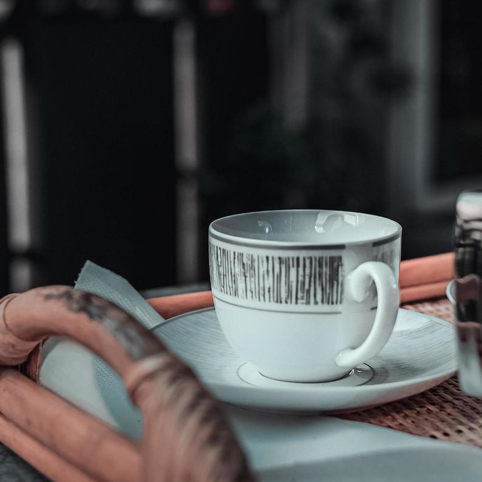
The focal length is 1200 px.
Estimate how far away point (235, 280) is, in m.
0.53
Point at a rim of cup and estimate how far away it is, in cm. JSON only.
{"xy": [307, 242], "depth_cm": 58.1}
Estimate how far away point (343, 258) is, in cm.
51.1
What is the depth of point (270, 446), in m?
0.49
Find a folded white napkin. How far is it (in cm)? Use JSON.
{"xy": [292, 439], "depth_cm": 49.5}
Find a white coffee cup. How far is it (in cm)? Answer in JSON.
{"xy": [305, 289], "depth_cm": 51.3}
